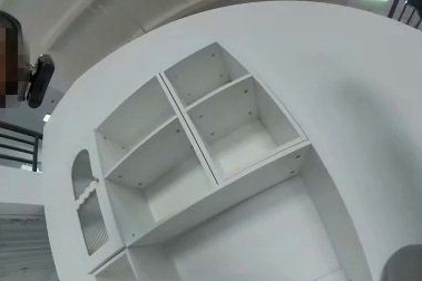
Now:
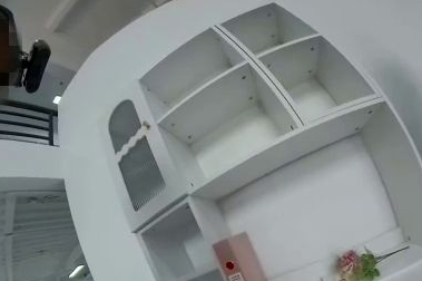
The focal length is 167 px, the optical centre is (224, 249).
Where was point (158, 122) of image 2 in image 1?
[106, 176]
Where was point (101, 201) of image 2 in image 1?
[73, 233]
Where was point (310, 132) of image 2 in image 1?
[227, 188]
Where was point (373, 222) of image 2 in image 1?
[313, 265]
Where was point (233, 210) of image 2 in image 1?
[181, 251]
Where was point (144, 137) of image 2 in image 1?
[94, 190]
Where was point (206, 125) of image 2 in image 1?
[154, 173]
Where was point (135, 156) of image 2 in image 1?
[89, 205]
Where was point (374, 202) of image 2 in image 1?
[314, 244]
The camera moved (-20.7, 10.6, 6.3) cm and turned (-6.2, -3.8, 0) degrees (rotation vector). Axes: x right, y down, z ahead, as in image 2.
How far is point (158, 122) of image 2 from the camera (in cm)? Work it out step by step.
Match in image 1: (106, 176)
Lens distortion: too large to triangulate
Estimated depth ~ 51.2 cm
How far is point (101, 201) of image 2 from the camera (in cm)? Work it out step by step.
Match in image 1: (73, 233)
Lens distortion: too large to triangulate
Estimated depth ~ 102.8 cm
